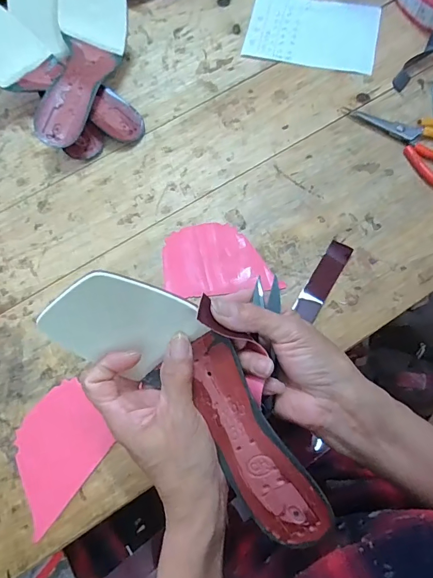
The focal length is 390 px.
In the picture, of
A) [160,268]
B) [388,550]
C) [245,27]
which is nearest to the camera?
[388,550]

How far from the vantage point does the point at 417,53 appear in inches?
21.23

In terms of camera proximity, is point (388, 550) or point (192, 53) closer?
point (388, 550)

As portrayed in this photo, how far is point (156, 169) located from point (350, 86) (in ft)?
0.938

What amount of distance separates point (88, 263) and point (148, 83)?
0.893 feet

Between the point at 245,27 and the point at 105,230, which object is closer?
the point at 105,230

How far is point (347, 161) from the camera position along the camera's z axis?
487mm

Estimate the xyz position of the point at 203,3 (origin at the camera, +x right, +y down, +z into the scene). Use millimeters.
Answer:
(-20, -428, 587)

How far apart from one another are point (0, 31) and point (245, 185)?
35.5 cm

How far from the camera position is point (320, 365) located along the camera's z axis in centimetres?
27.1

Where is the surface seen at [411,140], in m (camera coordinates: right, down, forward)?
(0.243, -0.184, 0.487)

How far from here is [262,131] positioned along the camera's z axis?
0.506 meters

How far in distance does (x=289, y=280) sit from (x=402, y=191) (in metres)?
0.181

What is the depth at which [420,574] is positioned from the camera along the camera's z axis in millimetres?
211

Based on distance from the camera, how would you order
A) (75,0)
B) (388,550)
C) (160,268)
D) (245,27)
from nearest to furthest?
1. (388,550)
2. (160,268)
3. (75,0)
4. (245,27)

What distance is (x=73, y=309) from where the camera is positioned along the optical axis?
274 mm

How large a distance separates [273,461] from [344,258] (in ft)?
0.819

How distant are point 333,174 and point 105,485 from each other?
426mm

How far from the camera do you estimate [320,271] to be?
0.437 metres

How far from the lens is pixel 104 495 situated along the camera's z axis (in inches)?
14.55

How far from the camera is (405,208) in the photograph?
1.516ft

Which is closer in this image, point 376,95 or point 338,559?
point 338,559

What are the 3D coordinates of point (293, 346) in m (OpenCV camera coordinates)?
(0.054, 0.040, 0.273)
